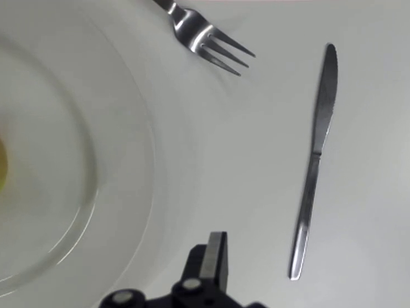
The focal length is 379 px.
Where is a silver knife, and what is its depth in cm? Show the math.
Location: (315, 155)
Edge pixels: (295, 279), (334, 46)
Size in pixels = sqrt((334 - 295)^2 + (279 - 46)^2) = 236 px
Actual size: about 20.9 cm
Depth = focal length * actual size / size in pixels = 379 * 20.9 / 236 = 33.6 cm
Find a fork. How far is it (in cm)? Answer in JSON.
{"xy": [199, 36], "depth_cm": 27.6}
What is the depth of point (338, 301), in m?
0.375
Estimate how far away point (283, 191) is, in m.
0.332
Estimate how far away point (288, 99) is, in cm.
31.6
